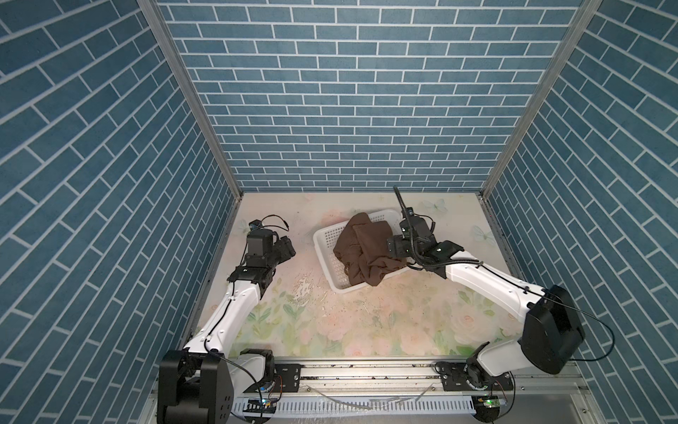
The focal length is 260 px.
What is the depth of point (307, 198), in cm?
122.4
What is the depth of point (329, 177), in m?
1.204
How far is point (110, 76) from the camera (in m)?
0.607
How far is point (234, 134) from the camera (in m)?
1.027
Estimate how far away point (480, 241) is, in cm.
107.2
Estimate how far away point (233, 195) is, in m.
1.243
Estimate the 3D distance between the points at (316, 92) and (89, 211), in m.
0.700
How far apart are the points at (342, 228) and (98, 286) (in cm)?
67.8
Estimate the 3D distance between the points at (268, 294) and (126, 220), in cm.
46.3
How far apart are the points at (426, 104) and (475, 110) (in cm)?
19.0
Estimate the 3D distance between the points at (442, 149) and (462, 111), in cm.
16.7
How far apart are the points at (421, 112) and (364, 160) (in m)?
0.300
